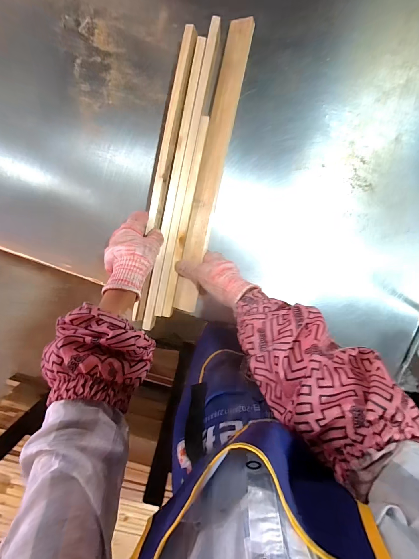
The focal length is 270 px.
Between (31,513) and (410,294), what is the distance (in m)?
0.617

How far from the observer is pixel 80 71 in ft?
1.569

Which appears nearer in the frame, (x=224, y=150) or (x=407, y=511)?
(x=407, y=511)

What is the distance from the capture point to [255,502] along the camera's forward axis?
18.8cm

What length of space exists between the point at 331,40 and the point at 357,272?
41.4 cm

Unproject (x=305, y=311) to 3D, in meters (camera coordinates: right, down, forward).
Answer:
(0.122, 0.041, 0.350)

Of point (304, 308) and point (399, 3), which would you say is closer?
point (304, 308)

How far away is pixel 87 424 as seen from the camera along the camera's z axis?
286 millimetres

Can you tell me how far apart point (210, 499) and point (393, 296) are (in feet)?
1.577

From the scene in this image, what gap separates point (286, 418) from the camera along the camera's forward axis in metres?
0.314

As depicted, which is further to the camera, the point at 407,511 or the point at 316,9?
the point at 316,9

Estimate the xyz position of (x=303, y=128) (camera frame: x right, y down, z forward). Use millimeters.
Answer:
(170, -274, 496)

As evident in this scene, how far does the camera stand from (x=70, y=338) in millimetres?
310

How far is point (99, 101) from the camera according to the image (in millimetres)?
486

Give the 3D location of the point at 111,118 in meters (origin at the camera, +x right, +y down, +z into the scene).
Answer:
(-0.175, -0.289, 0.492)

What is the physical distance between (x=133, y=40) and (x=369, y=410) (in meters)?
0.649

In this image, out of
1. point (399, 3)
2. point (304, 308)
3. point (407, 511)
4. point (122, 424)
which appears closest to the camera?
point (407, 511)

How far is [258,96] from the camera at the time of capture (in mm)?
493

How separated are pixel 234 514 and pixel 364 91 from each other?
635 mm

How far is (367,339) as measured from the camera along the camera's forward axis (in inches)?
20.52

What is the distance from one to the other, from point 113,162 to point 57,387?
39.4 centimetres

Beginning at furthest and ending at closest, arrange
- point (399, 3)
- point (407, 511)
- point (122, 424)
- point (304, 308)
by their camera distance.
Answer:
point (399, 3) → point (304, 308) → point (122, 424) → point (407, 511)

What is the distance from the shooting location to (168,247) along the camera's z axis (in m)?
0.478
